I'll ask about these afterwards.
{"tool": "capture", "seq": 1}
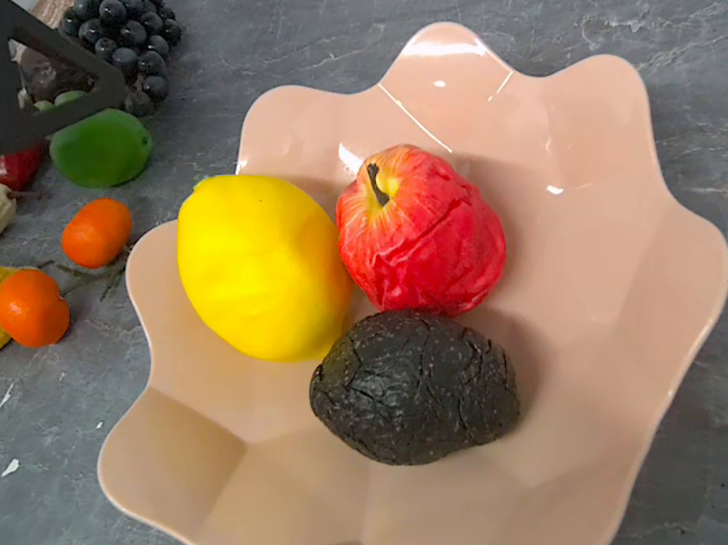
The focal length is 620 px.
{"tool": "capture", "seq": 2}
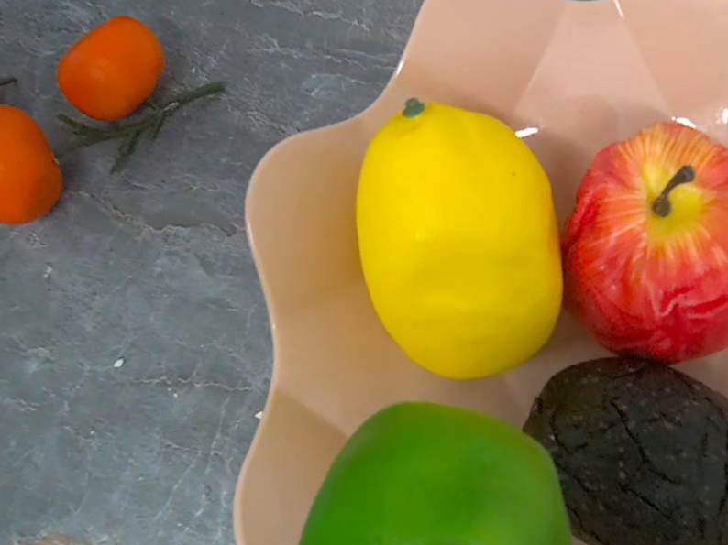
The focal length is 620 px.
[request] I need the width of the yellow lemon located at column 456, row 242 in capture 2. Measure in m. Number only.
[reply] 0.058
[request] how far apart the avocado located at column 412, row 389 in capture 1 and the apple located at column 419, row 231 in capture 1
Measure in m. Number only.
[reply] 0.058
